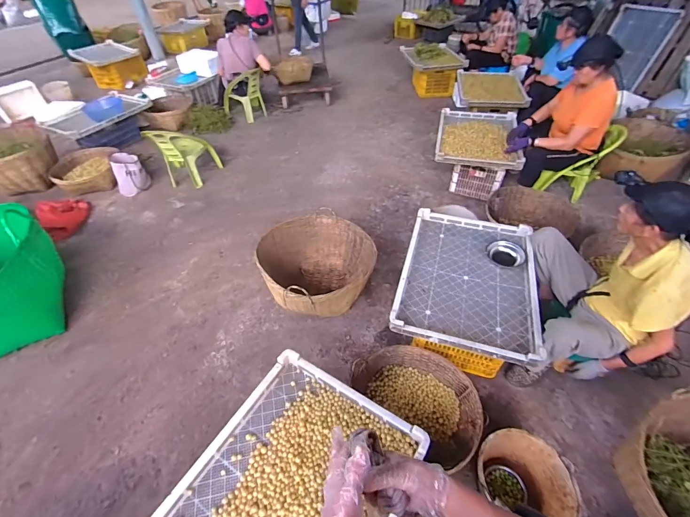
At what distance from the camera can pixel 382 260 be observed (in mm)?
1919

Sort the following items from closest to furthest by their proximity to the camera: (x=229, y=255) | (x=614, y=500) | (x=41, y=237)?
(x=614, y=500) < (x=41, y=237) < (x=229, y=255)

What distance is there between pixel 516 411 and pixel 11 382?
2201 millimetres

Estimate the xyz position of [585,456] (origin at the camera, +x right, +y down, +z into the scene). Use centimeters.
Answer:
(92.8, 76.5, 126.4)

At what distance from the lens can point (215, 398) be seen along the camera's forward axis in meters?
1.413

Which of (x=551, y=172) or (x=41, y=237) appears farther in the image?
(x=551, y=172)

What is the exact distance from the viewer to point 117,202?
230.9 centimetres

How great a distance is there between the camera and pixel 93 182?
2327 millimetres

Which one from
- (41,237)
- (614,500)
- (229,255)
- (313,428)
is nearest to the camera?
(313,428)

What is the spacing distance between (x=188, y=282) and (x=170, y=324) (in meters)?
0.269

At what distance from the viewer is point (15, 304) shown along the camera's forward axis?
1438 millimetres

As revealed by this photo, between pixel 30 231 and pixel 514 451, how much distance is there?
224.2 cm

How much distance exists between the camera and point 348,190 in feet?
8.140

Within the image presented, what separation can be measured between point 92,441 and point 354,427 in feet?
3.503

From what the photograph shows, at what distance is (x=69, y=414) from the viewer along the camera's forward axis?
52.90 inches

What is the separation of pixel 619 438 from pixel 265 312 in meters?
1.625

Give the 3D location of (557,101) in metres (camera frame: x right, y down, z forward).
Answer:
(1.240, -0.914, 1.909)

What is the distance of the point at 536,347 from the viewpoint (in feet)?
4.063

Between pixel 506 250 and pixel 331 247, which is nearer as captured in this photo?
pixel 506 250

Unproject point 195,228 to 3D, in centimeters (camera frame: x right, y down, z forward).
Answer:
(-99.6, -19.9, 218.5)

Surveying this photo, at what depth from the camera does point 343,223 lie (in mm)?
1787

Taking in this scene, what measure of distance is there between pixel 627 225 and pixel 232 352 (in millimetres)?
1668

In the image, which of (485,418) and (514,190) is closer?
(485,418)
